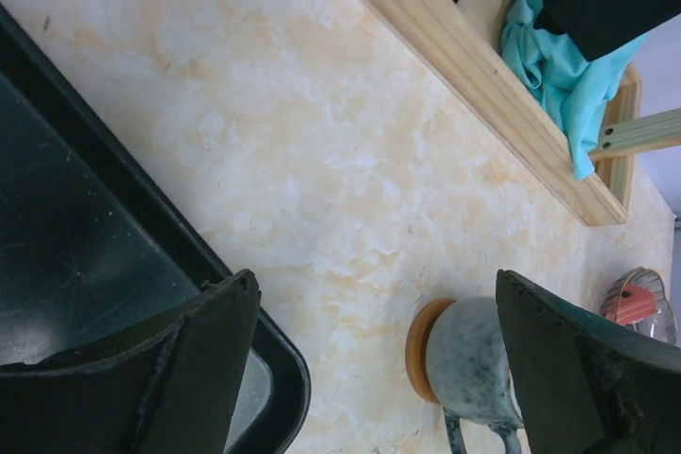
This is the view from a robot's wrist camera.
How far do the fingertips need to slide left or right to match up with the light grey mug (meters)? 0.063 m to the right
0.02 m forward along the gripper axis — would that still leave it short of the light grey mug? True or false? True
